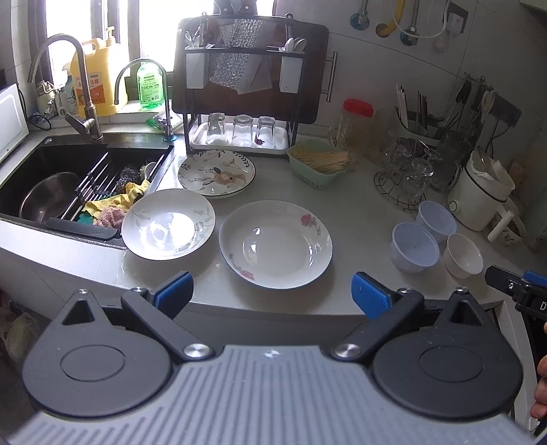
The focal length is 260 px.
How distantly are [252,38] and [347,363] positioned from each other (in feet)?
1.942

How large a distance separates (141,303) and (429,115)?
90.7 centimetres

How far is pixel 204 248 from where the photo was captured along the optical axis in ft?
1.499

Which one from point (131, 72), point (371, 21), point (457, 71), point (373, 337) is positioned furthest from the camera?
point (131, 72)

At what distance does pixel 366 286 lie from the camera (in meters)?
0.118

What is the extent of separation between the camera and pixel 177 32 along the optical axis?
1.447 feet

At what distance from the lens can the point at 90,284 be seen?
14.77 inches

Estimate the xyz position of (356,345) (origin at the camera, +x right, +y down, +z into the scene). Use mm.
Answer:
(23, 36, 62)

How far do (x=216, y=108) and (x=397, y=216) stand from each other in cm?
55.9

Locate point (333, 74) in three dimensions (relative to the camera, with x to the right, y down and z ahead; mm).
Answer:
(170, -396, 629)

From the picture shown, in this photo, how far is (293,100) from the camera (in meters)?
0.632

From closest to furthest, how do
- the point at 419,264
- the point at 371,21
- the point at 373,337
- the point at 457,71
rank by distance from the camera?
1. the point at 373,337
2. the point at 419,264
3. the point at 371,21
4. the point at 457,71

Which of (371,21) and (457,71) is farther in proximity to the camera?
(457,71)

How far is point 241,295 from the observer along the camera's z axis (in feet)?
1.320

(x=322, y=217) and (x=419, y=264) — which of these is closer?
(x=419, y=264)

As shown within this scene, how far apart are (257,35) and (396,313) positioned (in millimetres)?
574

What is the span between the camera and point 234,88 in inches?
21.98

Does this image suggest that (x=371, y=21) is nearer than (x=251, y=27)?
No

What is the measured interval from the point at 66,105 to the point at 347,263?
115.4 cm

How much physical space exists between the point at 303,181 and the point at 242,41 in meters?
0.368

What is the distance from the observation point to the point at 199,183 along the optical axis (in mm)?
573

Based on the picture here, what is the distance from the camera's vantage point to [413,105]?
68.6cm

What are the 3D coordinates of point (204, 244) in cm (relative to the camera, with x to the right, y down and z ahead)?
(-12.7, 5.3, 46.5)
